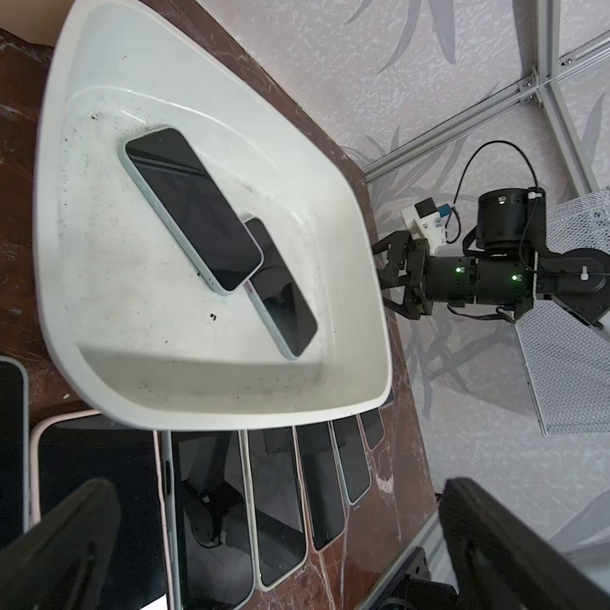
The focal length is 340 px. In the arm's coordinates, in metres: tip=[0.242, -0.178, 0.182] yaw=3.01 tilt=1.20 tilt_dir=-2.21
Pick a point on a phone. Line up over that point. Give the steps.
Phone: pixel (169, 174)
Going straight down, the gripper lands at: (45, 496)
Error right in the image: about 0.026 m
Error up in the image: about 0.233 m
Image right, in the arm's axes = (cos(yaw), sin(yaw)) = (cos(3.01), sin(3.01)) = (-0.991, 0.131)
Image up, in the arm's axes = (-sin(yaw), cos(yaw)) = (-0.131, -0.991)
Move = error right * image right + error up * image up = 0.026 * (-0.991, 0.131) + 0.233 * (-0.131, -0.991) = (-0.056, -0.227) m
Target = tip + move = (0.242, -0.178) + (-0.056, -0.227) = (0.186, -0.405) m
Length of the move = sqrt((-0.056)^2 + (-0.227)^2) = 0.234 m
Already lined up (within 0.02 m)? 0.234 >= 0.02, so no
